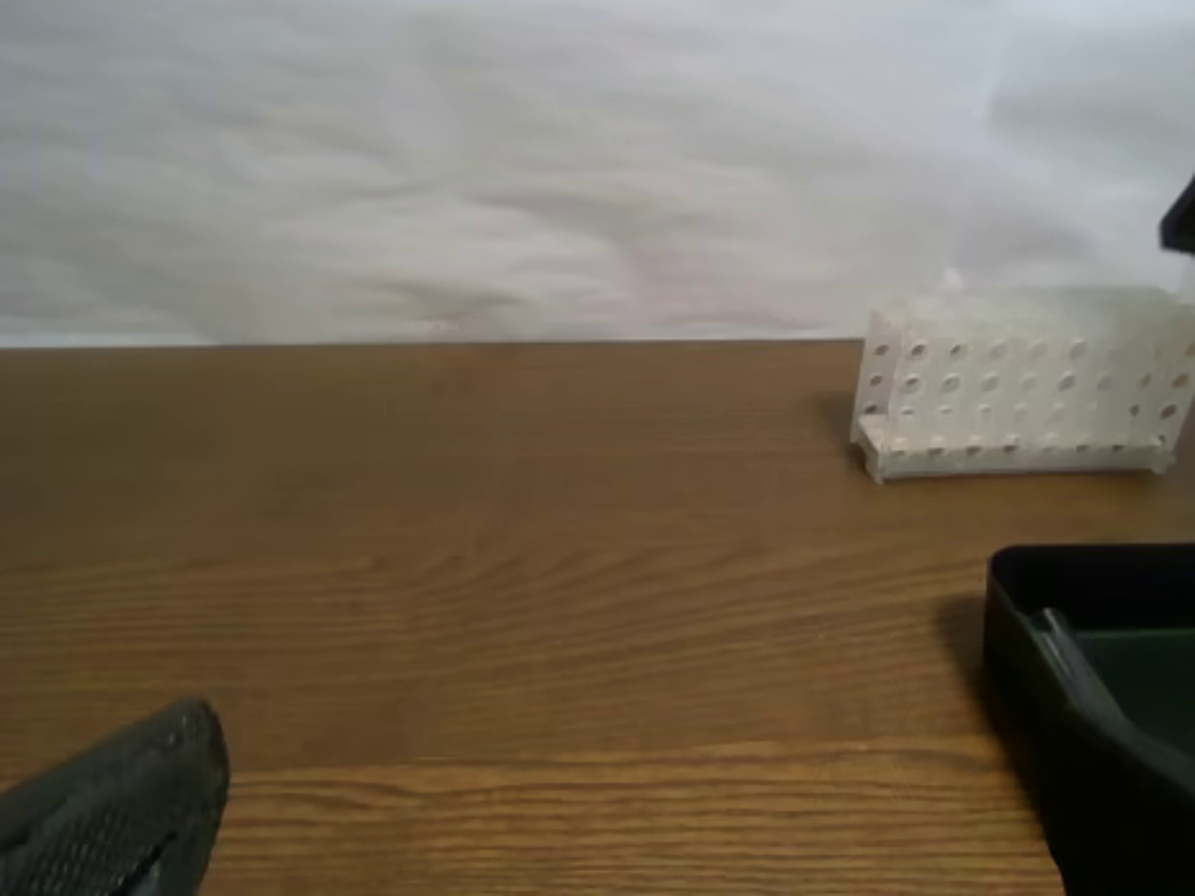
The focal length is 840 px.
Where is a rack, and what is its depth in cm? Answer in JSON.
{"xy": [1031, 387], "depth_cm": 45.3}
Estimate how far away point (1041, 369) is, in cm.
44.8
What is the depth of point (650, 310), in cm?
63.1
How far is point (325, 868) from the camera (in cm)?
26.5
